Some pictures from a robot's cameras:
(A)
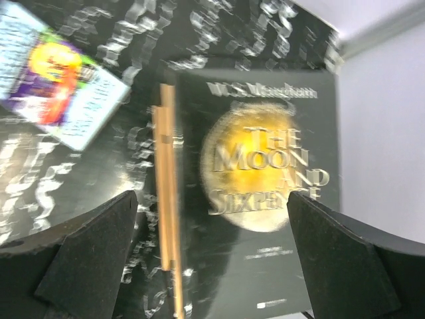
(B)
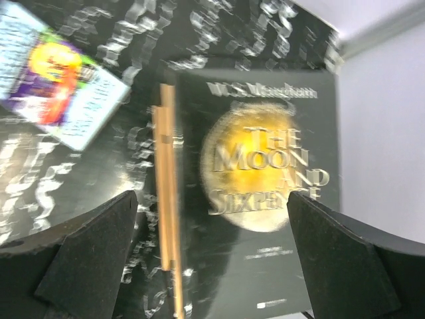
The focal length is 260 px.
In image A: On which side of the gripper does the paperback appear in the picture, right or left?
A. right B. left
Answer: B. left
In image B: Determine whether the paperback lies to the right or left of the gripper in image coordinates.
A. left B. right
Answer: A. left
